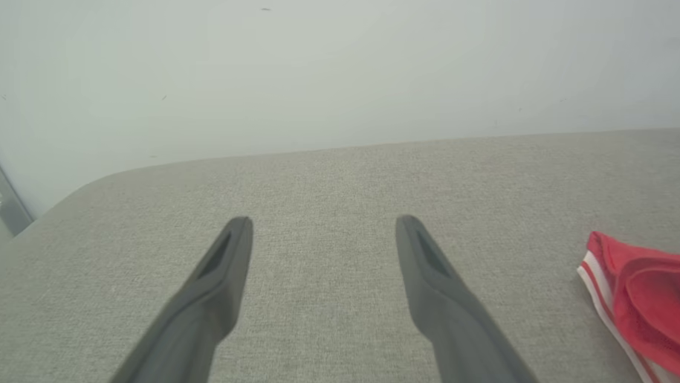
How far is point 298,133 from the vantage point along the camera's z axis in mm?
675

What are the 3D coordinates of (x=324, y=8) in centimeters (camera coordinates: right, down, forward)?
(-2.3, -28.4, 56.7)

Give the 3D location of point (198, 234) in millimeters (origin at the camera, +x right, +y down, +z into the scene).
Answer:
(-127, 39, 326)

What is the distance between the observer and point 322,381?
0.650ft

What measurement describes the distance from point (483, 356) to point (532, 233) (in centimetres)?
24.9

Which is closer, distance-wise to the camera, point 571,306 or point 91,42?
point 571,306

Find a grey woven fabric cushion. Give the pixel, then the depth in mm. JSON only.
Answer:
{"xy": [85, 257], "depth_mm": 324}

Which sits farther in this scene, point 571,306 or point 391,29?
point 391,29

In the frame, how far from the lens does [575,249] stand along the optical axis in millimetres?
259

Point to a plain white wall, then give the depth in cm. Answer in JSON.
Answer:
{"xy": [309, 43], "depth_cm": 59.4}

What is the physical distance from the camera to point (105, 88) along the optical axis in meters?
0.64

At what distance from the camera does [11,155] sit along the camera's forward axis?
72.5 centimetres

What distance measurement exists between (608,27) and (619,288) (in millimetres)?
568

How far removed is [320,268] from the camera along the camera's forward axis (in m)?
0.27

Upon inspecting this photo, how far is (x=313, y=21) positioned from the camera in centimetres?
57.6

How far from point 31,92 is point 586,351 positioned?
887mm

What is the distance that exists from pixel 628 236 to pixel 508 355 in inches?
10.81

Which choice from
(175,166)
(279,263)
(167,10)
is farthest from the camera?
(167,10)

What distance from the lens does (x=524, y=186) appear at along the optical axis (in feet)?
1.11
